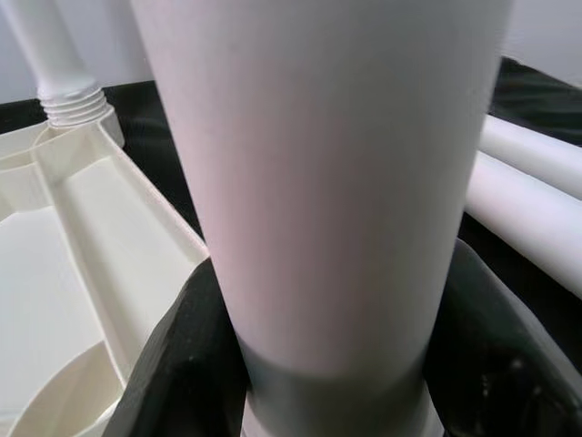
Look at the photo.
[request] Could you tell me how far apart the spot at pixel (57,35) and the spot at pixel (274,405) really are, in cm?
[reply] Roughly 41.0 centimeters.
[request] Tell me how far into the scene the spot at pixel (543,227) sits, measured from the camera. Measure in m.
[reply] Roughly 0.170 meters.
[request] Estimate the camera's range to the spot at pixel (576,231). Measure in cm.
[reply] Roughly 16.4 centimeters.
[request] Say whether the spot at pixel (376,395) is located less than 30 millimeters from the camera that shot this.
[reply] No.
